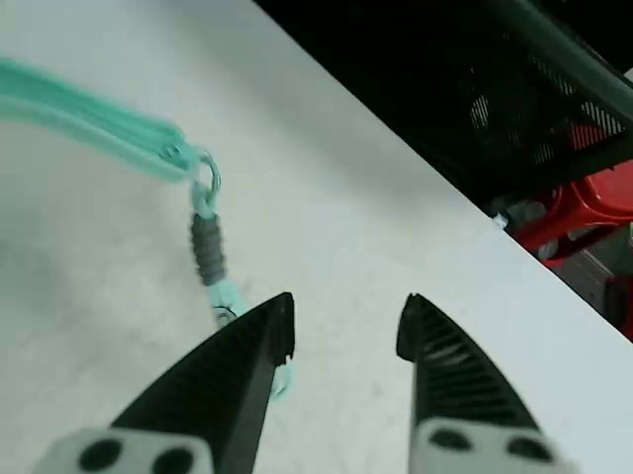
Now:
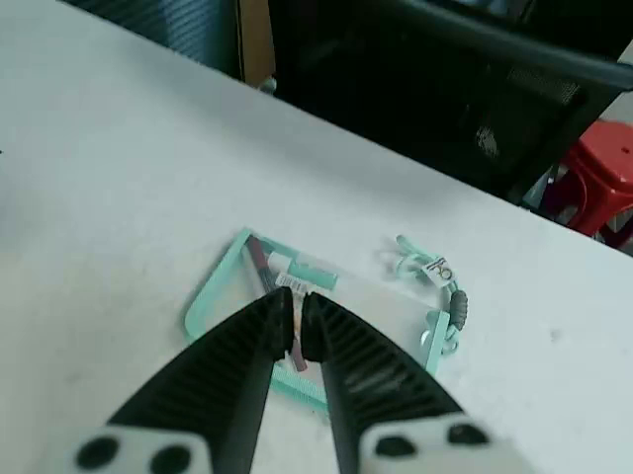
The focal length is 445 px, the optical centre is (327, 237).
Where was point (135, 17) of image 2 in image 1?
out of view
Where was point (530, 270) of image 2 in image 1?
[492, 304]
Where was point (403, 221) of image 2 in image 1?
[372, 216]
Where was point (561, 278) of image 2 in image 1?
[520, 321]
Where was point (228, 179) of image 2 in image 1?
[176, 110]
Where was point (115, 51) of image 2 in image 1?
out of view
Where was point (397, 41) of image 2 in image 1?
out of view
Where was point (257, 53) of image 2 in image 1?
out of view
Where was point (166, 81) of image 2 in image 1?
out of view
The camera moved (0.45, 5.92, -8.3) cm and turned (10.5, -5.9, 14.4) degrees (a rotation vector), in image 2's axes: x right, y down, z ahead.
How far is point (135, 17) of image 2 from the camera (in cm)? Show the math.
Match in image 1: out of view, so can't triangulate
Depth ≈ 93.1 cm
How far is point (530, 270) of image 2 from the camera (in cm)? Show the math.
Match in image 1: (492, 304)
Lens distortion: small
Corrected for the turn = (492, 304) rotated by (-10.5, 5.9, -14.4) degrees = (577, 341)
Parallax in y = 341 − 270 = 71 px
Pixels from centre = 341 − 237 = 104 px
Depth = (focal length × move down − pixels from centre × move ahead) ÷ parallax = (445 × 5.92 − 104 × (-8.3)) ÷ 71 = (2634.4 − (-863.2)) ÷ 71 = 3497.6 ÷ 71 = 49.3 cm
